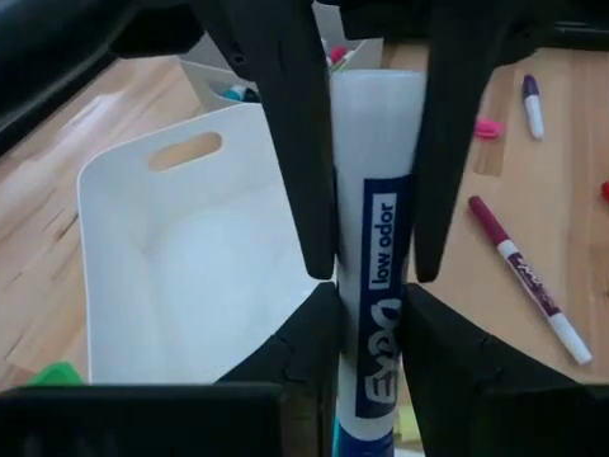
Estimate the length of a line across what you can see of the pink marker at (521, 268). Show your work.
Physical span ≈ 13.7 cm
Endpoints: (471, 197), (587, 362)
Span in pixels = sqrt((587 - 471)^2 + (362 - 197)^2) = 202 px
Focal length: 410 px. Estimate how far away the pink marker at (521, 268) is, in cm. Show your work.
Depth = focal length * physical span / span in pixels = 410 * 13.7 / 202 = 27.8 cm
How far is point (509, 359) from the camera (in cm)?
6.6
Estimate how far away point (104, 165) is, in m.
0.280
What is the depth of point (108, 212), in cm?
28.2
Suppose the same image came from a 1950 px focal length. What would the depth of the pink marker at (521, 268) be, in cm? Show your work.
Depth = focal length * physical span / span in pixels = 1950 * 13.7 / 202 = 132.3 cm
